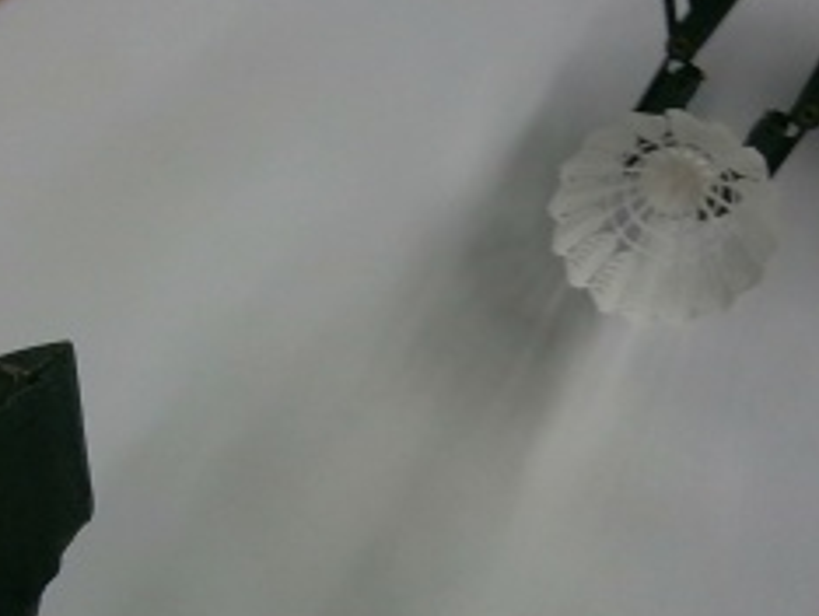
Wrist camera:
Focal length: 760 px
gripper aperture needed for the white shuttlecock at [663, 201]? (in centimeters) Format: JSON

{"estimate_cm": 7.0}

